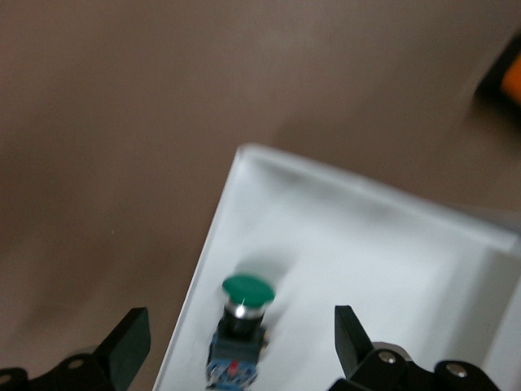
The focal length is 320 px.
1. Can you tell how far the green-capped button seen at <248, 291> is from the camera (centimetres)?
28.3 centimetres
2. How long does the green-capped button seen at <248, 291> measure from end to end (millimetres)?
48 millimetres
